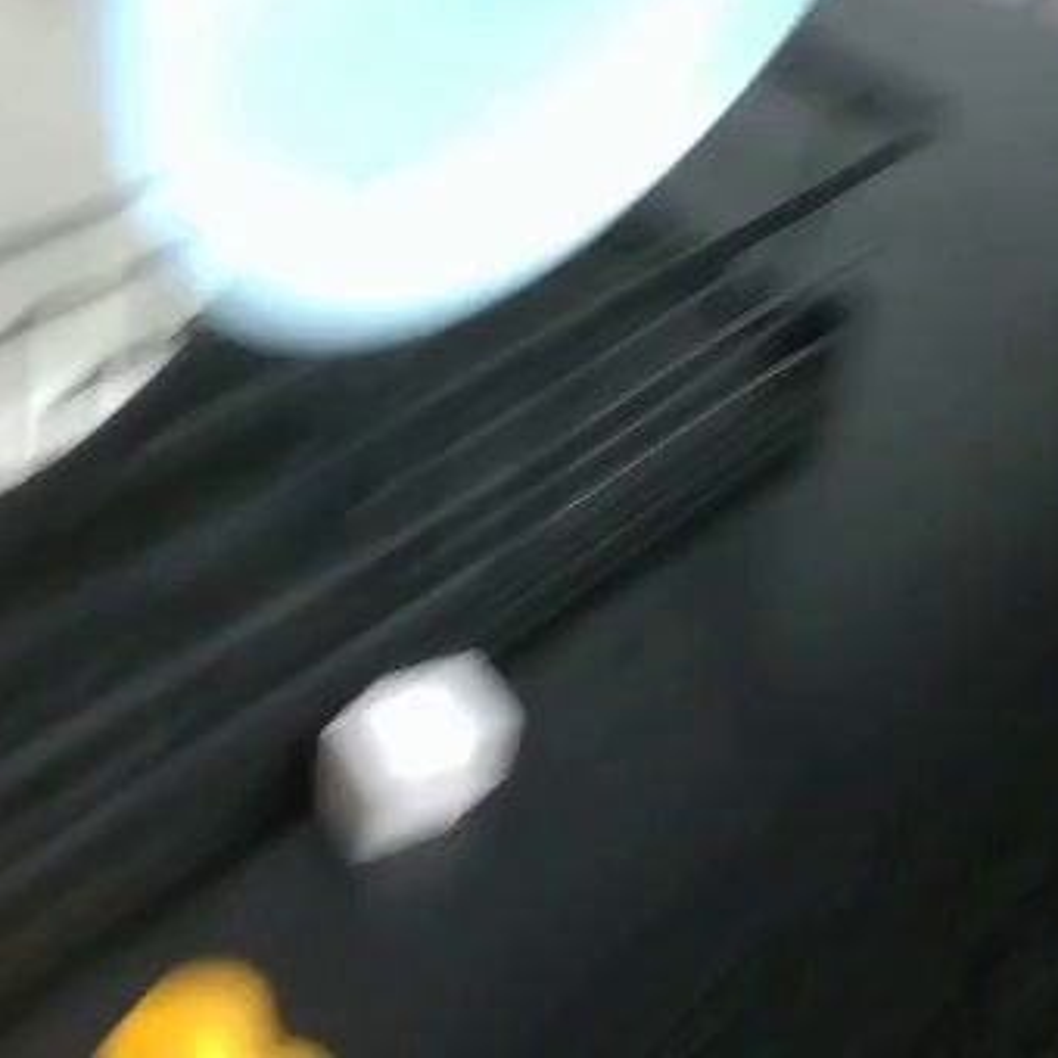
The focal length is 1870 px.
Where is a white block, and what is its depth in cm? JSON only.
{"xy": [424, 745], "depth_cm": 51.3}
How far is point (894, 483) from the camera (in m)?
0.653
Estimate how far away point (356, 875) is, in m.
0.493
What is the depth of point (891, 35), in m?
0.911
